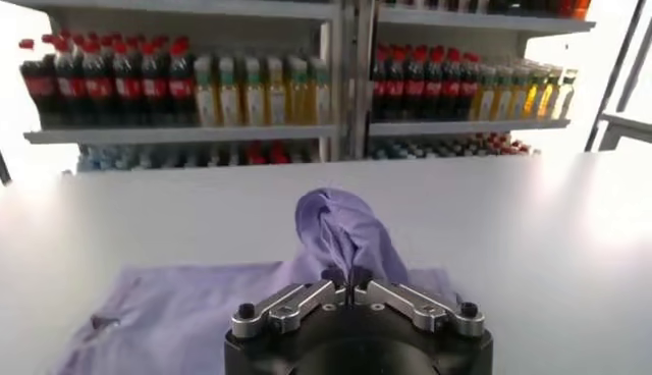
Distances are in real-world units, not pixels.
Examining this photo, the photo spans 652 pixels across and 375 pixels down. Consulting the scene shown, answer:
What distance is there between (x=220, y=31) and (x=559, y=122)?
1365 mm

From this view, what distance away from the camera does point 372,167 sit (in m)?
0.591

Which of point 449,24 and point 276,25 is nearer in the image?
point 449,24

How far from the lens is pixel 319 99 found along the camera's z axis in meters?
1.088

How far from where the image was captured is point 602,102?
4.106ft

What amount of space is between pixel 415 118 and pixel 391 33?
0.427 meters

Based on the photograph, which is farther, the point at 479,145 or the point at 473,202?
the point at 479,145

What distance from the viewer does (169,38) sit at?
118.7 cm

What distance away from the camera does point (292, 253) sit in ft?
1.180

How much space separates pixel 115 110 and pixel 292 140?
593 mm

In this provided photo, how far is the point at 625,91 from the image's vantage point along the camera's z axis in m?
2.141

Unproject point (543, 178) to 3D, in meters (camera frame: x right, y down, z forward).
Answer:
(0.381, -0.025, 0.585)

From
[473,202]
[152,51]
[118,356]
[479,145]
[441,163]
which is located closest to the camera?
[118,356]

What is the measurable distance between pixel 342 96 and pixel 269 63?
0.248m

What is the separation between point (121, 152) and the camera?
3.850 ft

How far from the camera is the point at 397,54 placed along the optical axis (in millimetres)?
1116

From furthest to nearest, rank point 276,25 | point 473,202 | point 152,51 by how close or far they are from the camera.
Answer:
point 276,25, point 152,51, point 473,202

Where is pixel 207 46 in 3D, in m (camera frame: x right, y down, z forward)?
(-0.439, -0.541, 1.235)

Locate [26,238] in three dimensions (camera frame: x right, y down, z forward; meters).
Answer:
(-0.324, 0.050, 0.361)

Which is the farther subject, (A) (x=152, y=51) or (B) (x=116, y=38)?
(B) (x=116, y=38)

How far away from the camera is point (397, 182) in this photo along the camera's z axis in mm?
538

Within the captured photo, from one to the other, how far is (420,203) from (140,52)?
0.927m

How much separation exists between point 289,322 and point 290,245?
0.214 m
